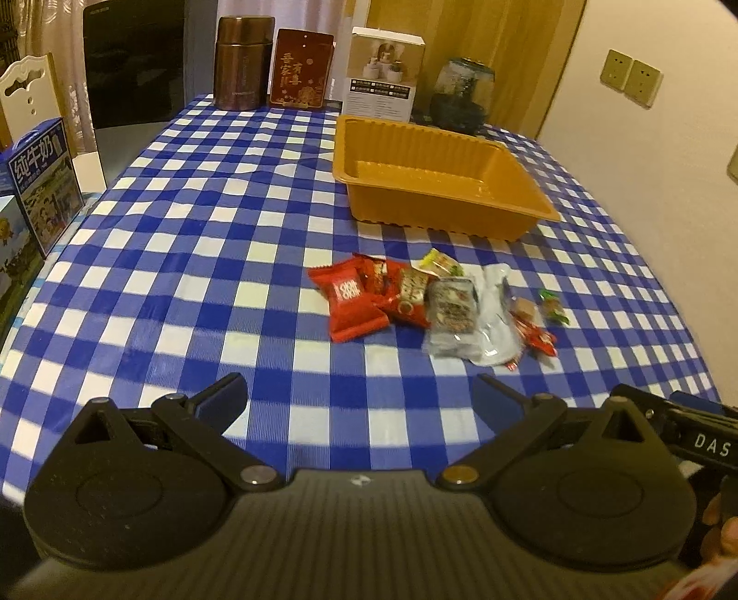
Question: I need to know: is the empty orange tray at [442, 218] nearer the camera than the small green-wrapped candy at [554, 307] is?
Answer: nope

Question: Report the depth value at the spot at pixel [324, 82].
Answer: ~58.1 cm

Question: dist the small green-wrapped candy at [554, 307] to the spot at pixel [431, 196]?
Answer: ~17.8 cm

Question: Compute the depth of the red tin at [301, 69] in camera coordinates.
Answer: ~55.6 cm

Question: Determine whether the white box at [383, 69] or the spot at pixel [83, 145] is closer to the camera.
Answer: the white box at [383, 69]

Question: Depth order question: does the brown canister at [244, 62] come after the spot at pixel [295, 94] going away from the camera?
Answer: nope

